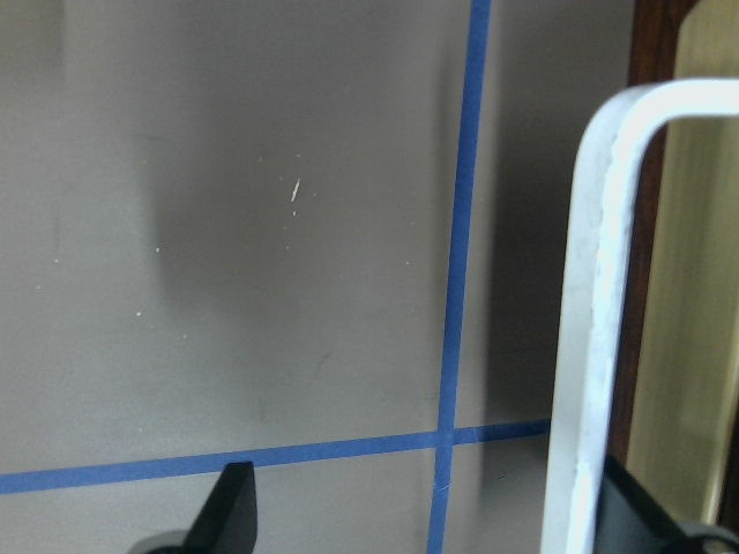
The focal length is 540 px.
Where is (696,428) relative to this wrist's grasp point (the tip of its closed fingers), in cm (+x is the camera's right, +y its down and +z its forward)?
(8.9, -1.0, 0.8)

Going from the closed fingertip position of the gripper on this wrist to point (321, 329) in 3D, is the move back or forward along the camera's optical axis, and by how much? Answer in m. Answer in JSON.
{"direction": "forward", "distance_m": 0.103}

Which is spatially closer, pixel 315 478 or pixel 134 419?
pixel 134 419

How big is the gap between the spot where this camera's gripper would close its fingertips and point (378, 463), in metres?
0.14

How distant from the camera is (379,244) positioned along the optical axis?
0.858 ft

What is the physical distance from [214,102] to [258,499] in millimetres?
195

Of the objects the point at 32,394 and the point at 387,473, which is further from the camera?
the point at 387,473

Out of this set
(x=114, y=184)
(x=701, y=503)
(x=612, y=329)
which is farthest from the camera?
(x=114, y=184)

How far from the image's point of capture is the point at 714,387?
0.16m

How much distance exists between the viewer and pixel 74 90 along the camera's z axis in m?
0.21

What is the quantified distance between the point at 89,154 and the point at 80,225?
0.03 meters

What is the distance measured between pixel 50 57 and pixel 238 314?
0.418 feet

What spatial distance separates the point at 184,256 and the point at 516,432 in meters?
0.21

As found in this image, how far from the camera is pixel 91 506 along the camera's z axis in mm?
252

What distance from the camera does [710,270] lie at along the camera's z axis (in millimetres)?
161

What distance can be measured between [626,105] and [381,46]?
131 mm

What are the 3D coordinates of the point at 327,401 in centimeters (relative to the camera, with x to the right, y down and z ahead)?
(-2.3, 6.2, 27.4)

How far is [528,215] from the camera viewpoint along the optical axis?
281 millimetres

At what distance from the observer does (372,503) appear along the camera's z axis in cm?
29.6

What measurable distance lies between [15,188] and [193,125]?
0.243 ft

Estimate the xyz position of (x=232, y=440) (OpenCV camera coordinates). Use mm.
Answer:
(-69, 80, 264)

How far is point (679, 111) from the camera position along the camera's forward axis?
0.14 meters

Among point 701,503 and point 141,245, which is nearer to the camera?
point 701,503

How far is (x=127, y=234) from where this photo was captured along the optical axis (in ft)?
0.75

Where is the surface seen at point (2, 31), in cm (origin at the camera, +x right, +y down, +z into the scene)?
(-13.9, -9.3, 19.9)

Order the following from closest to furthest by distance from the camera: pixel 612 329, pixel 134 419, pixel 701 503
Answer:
pixel 612 329
pixel 701 503
pixel 134 419

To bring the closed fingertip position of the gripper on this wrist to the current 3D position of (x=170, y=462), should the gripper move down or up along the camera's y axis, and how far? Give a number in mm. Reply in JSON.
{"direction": "down", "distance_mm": 31}
